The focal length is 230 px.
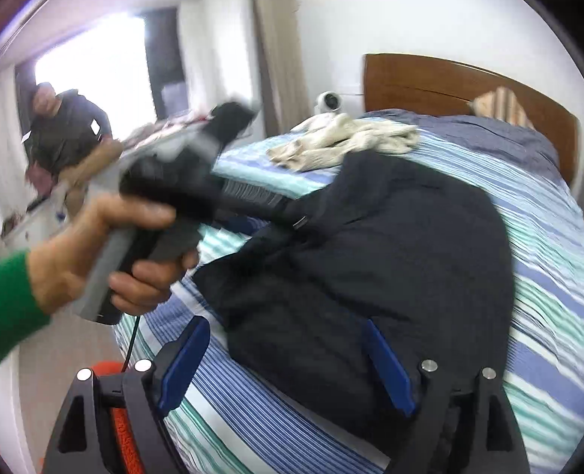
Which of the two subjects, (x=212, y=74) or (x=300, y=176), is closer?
(x=300, y=176)

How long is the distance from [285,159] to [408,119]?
3.939 feet

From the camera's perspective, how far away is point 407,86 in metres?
1.245

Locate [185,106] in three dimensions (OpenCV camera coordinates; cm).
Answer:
(-116.8, -148.8, 207.6)

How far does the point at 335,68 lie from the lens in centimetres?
164.3

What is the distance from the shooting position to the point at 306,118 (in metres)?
2.038

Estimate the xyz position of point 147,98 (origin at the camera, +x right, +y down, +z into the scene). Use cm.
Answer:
(-149.3, -150.0, 174.4)

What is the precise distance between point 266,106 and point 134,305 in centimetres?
211.7

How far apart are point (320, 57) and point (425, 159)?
1.696 metres

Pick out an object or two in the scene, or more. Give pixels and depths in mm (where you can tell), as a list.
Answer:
- person (68, 125)
- crumpled beige garment (345, 140): 722 mm
- wooden headboard (458, 84)

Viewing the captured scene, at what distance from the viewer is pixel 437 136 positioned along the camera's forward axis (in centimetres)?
100.1

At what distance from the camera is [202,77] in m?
1.804

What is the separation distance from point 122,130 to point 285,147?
217.2cm

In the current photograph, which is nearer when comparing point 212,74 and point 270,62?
point 270,62

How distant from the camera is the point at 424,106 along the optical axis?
48.66 inches

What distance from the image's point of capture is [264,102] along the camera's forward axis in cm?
183.3

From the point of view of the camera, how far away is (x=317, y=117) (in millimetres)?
1006

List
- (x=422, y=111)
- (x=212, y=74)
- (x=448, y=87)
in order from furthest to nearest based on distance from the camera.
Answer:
(x=212, y=74)
(x=422, y=111)
(x=448, y=87)
